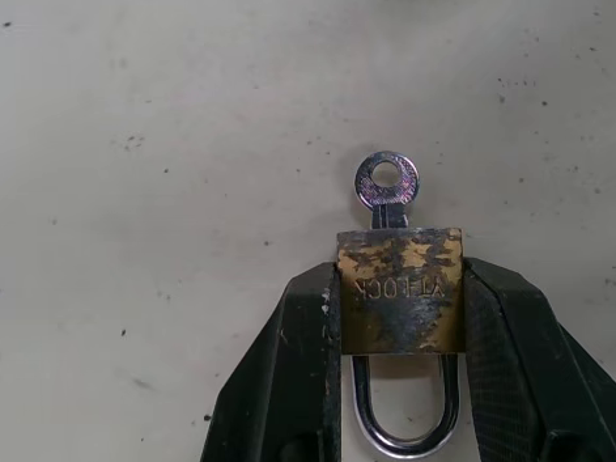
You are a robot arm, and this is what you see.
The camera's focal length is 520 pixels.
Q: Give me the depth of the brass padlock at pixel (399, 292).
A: 0.091 m
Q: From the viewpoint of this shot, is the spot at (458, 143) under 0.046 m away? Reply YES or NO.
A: NO
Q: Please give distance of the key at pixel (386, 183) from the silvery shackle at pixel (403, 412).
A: 0.046 m
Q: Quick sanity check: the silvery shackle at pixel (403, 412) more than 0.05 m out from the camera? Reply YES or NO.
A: YES
